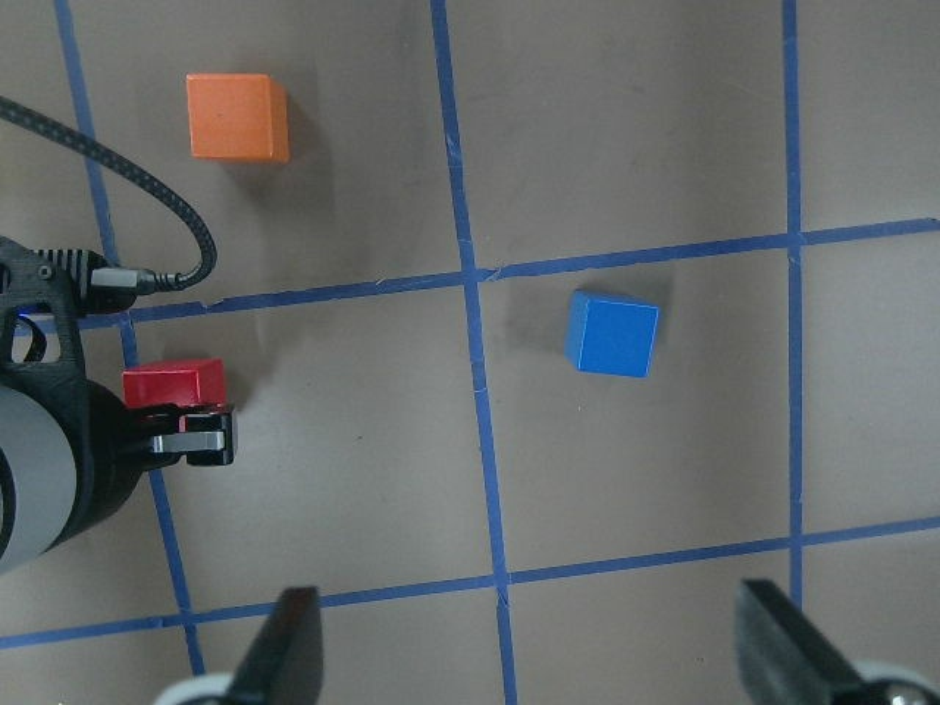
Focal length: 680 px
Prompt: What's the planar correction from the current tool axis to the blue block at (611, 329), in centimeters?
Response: 8.0 right, 4.0 up

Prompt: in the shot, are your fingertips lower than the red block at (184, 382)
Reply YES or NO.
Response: YES

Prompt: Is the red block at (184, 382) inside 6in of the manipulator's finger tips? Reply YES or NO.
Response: NO

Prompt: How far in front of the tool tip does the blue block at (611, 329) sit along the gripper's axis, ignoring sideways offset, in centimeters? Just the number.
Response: 30.2

